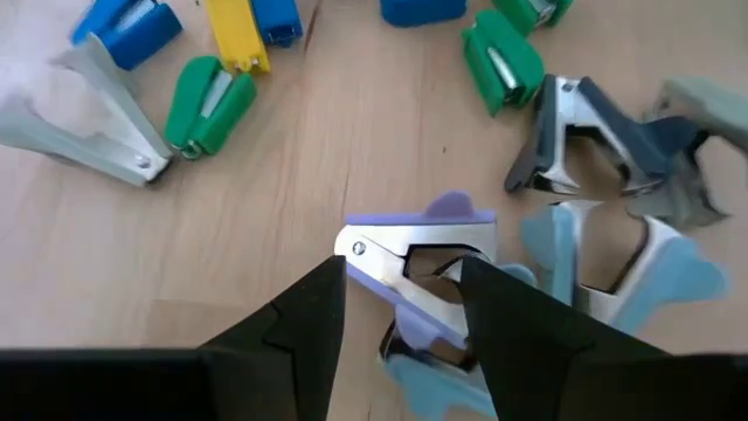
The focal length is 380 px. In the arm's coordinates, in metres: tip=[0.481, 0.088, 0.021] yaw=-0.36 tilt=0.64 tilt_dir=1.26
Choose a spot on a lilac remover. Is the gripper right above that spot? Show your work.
Lilac remover: pixel (392, 235)
Going straight down, the gripper lands at: (406, 281)
Gap right in the image: about -0.005 m
Gap up in the image: about 0.015 m
Image right, in the arm's axes = (cos(yaw), sin(yaw)) = (cos(-0.36), sin(-0.36)) = (0.936, -0.352)
Image up, in the arm's axes = (-sin(yaw), cos(yaw)) = (0.352, 0.936)
Move = gap right * image right + gap up * image up = -0.005 * (0.936, -0.352) + 0.015 * (0.352, 0.936) = (0.001, 0.016) m
Target = tip + move = (0.481, 0.088) + (0.001, 0.016) = (0.482, 0.104) m
Distance to move = sqrt(0.001^2 + 0.016^2) = 0.016 m
Lined up (within 0.02 m)? 0.016 < 0.02, so yes
